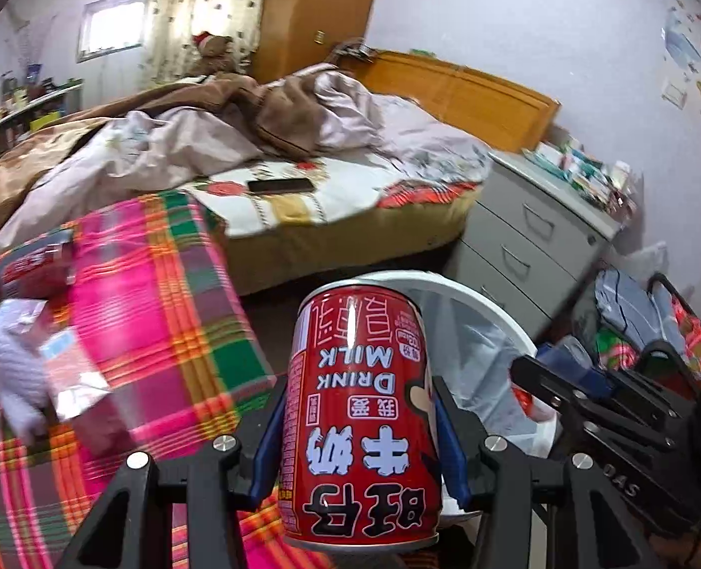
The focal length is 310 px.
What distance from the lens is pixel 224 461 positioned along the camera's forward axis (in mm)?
66

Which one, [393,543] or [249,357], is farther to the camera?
[249,357]

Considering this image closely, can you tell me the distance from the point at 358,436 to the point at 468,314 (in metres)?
0.282

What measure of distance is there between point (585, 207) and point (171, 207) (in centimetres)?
84.1

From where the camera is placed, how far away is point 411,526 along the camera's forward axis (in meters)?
0.062

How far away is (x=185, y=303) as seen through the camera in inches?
9.68

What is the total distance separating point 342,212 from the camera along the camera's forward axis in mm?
670

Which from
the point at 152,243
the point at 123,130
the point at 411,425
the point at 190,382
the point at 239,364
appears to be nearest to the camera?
the point at 411,425

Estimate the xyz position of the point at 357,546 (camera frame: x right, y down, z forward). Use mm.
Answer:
(1, 68, 59)

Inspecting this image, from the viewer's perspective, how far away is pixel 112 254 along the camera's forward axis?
26.9 cm

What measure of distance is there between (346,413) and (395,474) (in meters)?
0.022

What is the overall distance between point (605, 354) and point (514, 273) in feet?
1.378

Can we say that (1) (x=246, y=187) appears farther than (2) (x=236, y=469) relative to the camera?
Yes

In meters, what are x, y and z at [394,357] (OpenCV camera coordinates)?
(0.013, 0.022, 0.092)

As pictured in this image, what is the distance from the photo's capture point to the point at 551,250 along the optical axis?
2.180ft

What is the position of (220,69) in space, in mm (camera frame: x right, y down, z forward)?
(-992, -1655, 1777)

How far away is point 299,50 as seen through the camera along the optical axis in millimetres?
1489

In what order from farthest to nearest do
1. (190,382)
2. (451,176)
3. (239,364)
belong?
(451,176), (239,364), (190,382)

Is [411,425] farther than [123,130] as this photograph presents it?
No

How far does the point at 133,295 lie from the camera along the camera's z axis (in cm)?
23.8

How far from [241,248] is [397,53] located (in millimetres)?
1503

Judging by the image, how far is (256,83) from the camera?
2.539 ft

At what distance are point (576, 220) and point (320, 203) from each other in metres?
0.611
